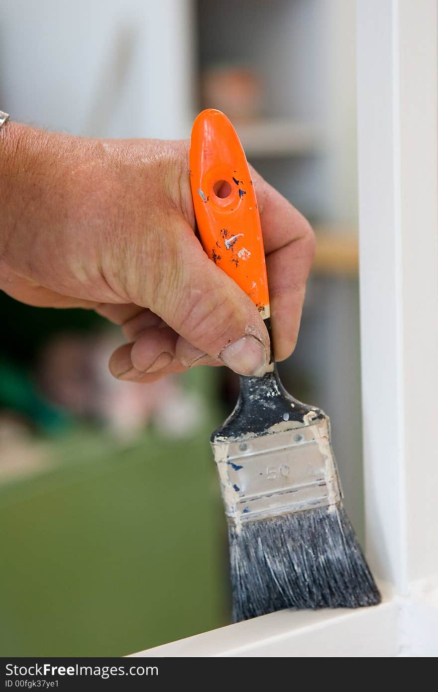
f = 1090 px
Input: Is the orange plastic brush handle at (232, 209) in excess of 1 m from the lens? Reply YES or NO.
Output: NO
Input: What distance separates the paintbrush at (270, 427) from the camera? (in meters)
Output: 0.476 m
Input: At what distance from the camera does the spot at (404, 573) appear? (in meters)
Output: 0.473 m
Input: Where along the depth axis is the black bristles at (298, 564), counting from the camera? (in meters)
Output: 0.476 m
Input: Work out how far the spot at (433, 488) is from the camera's viewpoint. (in meters)
Output: 0.476 m
Input: Estimate the distance that separates the black bristles at (298, 564) and the paintbrush at (270, 427). (in meters)
Output: 0.061 m
Input: i need the depth for the spot at (144, 274)
(in meters)
Output: 0.475 m
